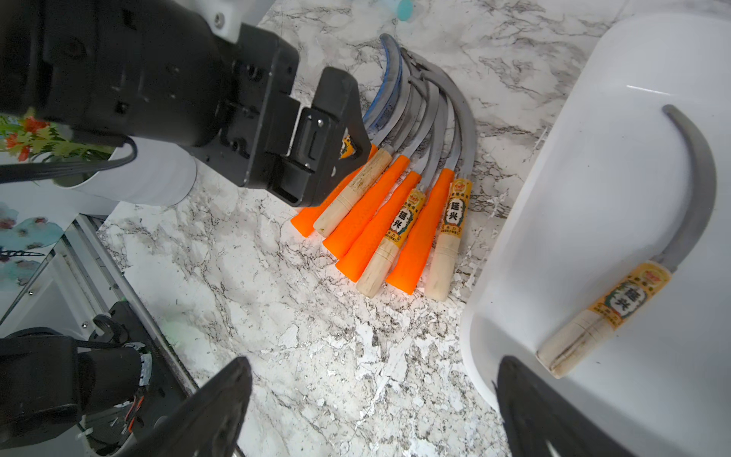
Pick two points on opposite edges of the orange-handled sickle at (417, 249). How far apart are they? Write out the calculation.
True size ≈ 13.0 cm
Endpoints: (398, 288), (451, 183)
Apparent size = √((451 - 398)² + (288 - 183)²) = 118 px
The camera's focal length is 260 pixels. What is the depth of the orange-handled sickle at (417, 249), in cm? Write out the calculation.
Distance = focal length · true size / apparent size = 260 · 13.0 / 118 = 28.6 cm
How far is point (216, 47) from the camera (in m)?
0.112
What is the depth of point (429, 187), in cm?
31.1
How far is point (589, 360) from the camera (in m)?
0.231
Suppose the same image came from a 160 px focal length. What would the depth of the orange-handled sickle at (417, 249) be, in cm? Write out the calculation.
Distance = focal length · true size / apparent size = 160 · 13.0 / 118 = 17.6 cm
